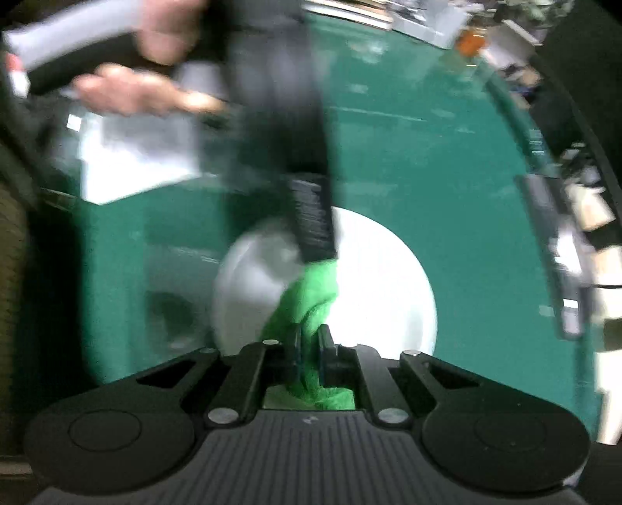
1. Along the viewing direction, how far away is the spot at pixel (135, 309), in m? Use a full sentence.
The range from the camera to the spot at pixel (135, 309) is 0.149 metres.
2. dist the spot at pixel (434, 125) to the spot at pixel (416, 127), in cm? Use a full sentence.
The real-world distance between the spot at pixel (434, 125) and the spot at pixel (416, 127) is approximately 3.2 centimetres.
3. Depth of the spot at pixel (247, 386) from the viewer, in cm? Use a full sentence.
The z-distance from the camera to the spot at pixel (247, 386) is 7.0 centimetres.
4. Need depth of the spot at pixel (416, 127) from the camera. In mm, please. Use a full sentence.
From where the picture was taken, the spot at pixel (416, 127) is about 253 millimetres away.
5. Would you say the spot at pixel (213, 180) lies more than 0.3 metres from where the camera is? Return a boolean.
False
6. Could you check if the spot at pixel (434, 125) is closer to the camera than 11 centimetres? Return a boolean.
False
